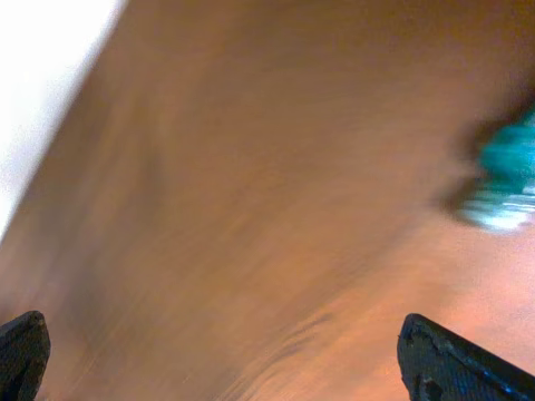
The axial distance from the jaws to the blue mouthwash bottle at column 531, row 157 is 185 mm.
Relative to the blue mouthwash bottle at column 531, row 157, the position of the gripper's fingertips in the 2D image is lower.
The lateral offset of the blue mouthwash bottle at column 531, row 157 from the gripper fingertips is 228 mm to the right.
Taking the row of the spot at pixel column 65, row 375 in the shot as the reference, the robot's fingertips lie above it.
